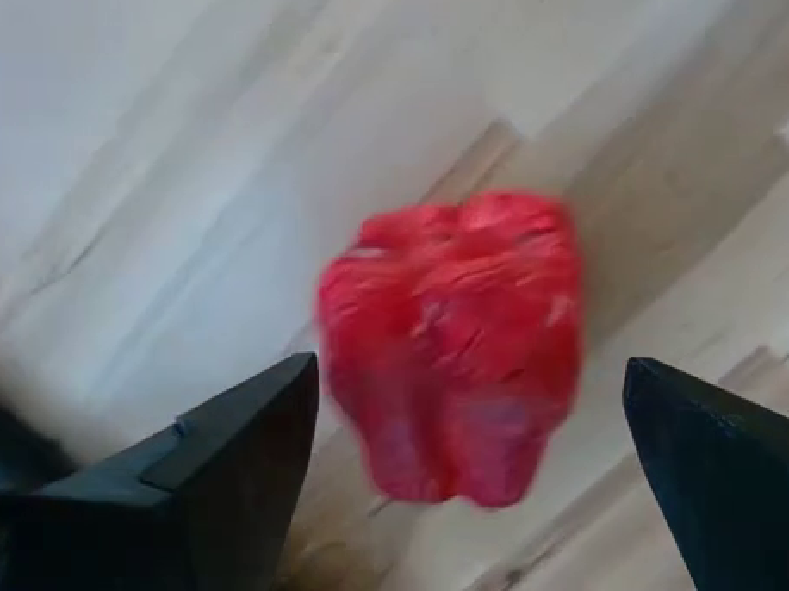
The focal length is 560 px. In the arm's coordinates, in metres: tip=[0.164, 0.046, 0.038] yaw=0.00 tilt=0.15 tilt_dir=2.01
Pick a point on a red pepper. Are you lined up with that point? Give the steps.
Red pepper: pixel (455, 340)
Going straight down, the gripper lands at: (484, 383)
Offset right in the image ≈ -0.006 m
Offset up in the image ≈ 0.009 m
Image right, in the arm's axes = (cos(yaw), sin(yaw)) = (cos(0.00), sin(0.00)) = (1.000, 0.000)
Image up, in the arm's axes = (-sin(yaw), cos(yaw)) = (0.000, 1.000)
Move = offset right × image right + offset up × image up = -0.006 × (1.000, 0.000) + 0.009 × (0.000, 1.000) = (-0.006, 0.009) m
Target = tip + move = (0.164, 0.046) + (-0.006, 0.009) = (0.158, 0.055) m
Distance to move = √((-0.006)² + 0.009²) = 0.011 m
Lined up (within 0.02 m)? 0.011 < 0.02, so yes
